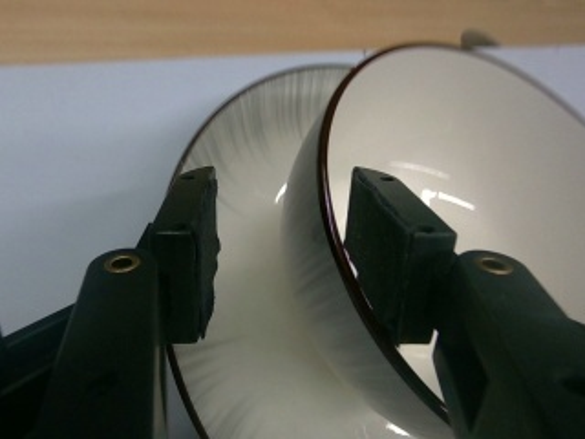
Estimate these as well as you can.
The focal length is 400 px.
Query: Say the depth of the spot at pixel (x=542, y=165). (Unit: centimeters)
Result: 14.4 cm
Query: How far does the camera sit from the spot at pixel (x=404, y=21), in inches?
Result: 12.0 in
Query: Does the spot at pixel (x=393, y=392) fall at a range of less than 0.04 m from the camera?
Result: no
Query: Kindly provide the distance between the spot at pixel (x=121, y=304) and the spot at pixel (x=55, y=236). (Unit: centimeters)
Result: 8.2 cm
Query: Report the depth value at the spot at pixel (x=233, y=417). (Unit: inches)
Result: 4.3 in
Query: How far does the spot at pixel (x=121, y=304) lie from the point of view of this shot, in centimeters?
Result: 6.4 cm
